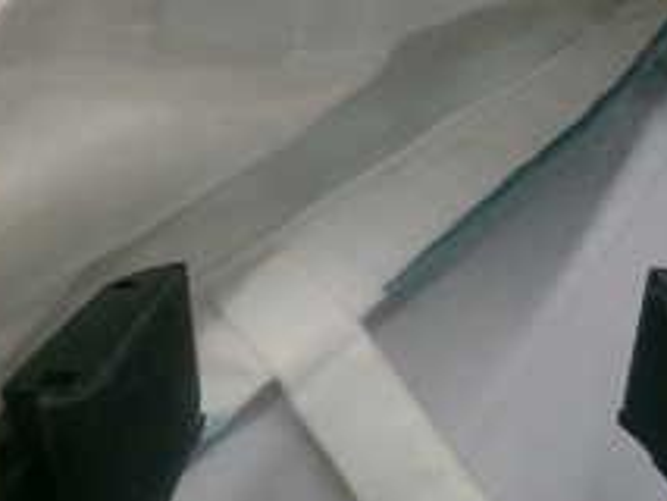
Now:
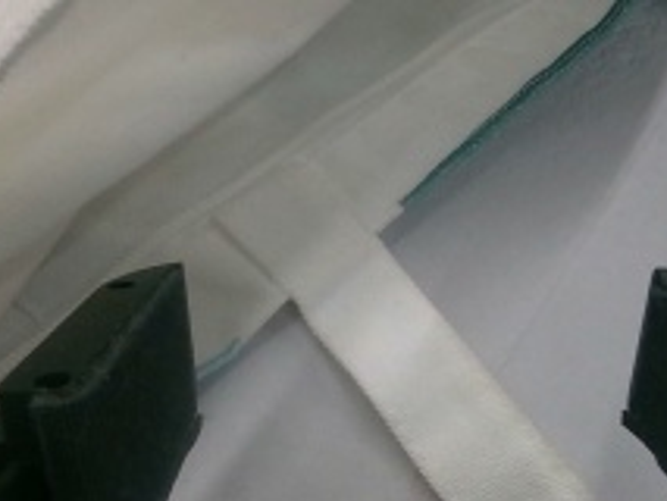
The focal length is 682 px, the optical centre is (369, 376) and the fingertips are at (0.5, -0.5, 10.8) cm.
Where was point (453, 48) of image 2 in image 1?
[442, 139]
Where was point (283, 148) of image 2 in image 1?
[277, 230]
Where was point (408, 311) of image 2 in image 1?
[385, 394]
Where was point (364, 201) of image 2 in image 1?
[350, 286]
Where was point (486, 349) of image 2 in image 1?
[457, 434]
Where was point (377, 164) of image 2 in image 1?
[364, 250]
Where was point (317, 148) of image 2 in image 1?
[310, 232]
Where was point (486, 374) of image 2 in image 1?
[455, 458]
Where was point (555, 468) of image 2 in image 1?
out of view
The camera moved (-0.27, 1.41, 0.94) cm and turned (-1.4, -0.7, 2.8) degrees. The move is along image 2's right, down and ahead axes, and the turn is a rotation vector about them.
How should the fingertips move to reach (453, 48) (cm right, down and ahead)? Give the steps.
Match in image 1: (442, 139)
Lens distortion: small
Without the rotation = (442, 139) rotated by (1.4, 0.7, -2.8) degrees = (439, 116)
Parallax in y = 116 - 48 = 68 px
Pixels from centre = 116 - 376 = -260 px
Depth = (focal length * move down - pixels from centre * move ahead) / parallax = (682 * 1.41 - (-260) * 0.94) / 68 = (961.62 - (-244.4)) / 68 = 1206.02 / 68 = 17.7 cm
Right of the camera = (x - centre x) * depth / focal length = (453 - 369) * 17.7 / 682 = 2.2 cm
Down from the camera = (y - centre y) * depth / focal length = (48 - 376) * 17.7 / 682 = -8.5 cm
Offset = (right, down, depth) - fingertips = (2.2, -8.5, 17.7) - (0.5, -0.5, 10.8) = (1.7, -8.0, 6.9) cm
Between the fingers? no
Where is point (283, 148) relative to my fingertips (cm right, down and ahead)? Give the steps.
Match in image 1: (277, 230)
Lens distortion: small
Without the rotation = (277, 230) rotated by (1.4, 0.7, -2.8) degrees = (278, 217)
Parallax in y = 217 - 148 = 69 px
Pixels from centre = 217 - 376 = -159 px
Depth = (focal length * move down - pixels from centre * move ahead) / parallax = (682 * 1.41 - (-159) * 0.94) / 69 = (961.62 - (-149.46)) / 69 = 1111.08 / 69 = 16.1 cm
Right of the camera = (x - centre x) * depth / focal length = (283 - 369) * 16.1 / 682 = -2.0 cm
Down from the camera = (y - centre y) * depth / focal length = (148 - 376) * 16.1 / 682 = -5.4 cm
Offset = (right, down, depth) - fingertips = (-2.0, -5.4, 16.1) - (0.5, -0.5, 10.8) = (-2.5, -4.9, 5.3) cm
Between the fingers? no
